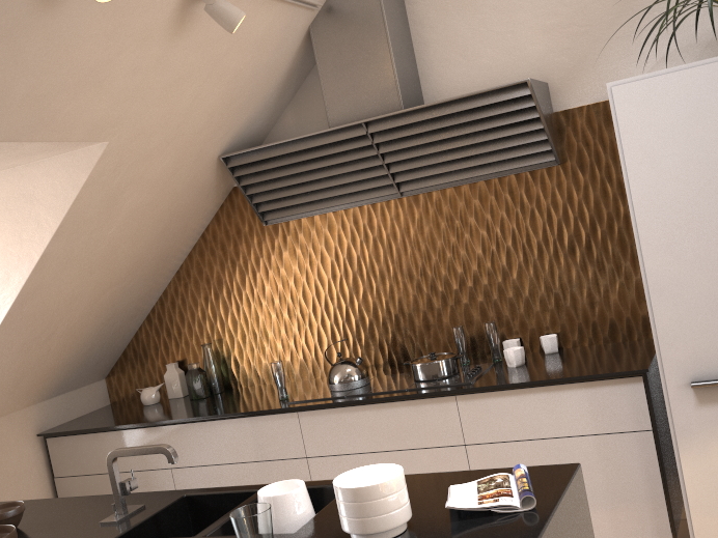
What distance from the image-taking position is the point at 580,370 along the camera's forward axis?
372cm

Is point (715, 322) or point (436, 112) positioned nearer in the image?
point (715, 322)

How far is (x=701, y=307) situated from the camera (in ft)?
10.7

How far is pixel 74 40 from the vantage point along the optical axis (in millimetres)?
2989

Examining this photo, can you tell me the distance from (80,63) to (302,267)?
189cm

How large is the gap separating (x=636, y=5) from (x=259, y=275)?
7.36 feet

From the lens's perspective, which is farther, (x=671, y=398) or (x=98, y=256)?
(x=98, y=256)

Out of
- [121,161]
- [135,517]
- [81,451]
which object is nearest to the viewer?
[135,517]

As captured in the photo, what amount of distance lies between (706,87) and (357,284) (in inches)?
79.3

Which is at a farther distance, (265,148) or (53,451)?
(53,451)

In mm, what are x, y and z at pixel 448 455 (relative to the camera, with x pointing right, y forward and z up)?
(379, 3897, -789)

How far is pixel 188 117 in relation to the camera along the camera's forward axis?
393 cm

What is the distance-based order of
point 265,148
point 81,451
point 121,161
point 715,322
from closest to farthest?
point 715,322
point 121,161
point 265,148
point 81,451

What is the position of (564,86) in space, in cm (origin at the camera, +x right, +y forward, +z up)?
(91, 410, 81)

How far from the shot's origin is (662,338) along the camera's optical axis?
10.9 ft

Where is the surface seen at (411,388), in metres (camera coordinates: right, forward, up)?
(0.23, 4.00, -0.52)

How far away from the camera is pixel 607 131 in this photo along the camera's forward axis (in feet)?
13.3

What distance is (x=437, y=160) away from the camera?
4.21 m

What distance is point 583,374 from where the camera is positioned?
363 cm

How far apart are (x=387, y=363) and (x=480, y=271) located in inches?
26.9

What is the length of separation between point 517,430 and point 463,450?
0.83ft

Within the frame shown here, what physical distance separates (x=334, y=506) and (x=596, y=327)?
1.99 metres

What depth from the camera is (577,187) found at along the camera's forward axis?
4.14 metres
